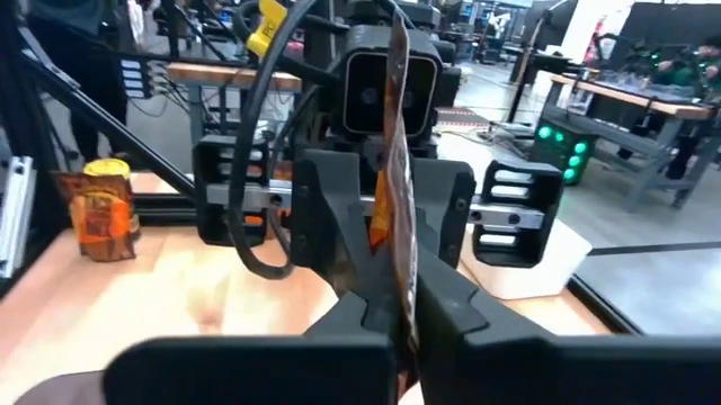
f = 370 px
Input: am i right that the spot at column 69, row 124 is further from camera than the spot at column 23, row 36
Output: Yep.
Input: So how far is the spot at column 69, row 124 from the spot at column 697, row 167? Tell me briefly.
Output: Somewhere around 442 cm.
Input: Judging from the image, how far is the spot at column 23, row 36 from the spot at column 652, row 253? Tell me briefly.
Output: Roughly 327 cm in a straight line.
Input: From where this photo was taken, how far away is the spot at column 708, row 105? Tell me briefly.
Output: Estimated at 294 cm.
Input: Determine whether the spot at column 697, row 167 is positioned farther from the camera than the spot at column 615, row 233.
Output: Yep.
